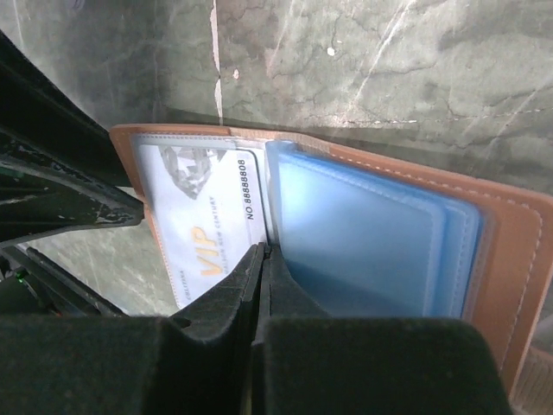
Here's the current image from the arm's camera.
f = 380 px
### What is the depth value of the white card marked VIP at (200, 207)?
0.156 m.

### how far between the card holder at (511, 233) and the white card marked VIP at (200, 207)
0.110 m.

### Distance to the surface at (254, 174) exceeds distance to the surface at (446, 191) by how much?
0.036 m.

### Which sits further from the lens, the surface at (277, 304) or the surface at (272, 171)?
The surface at (272, 171).

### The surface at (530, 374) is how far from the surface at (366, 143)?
0.085 m.

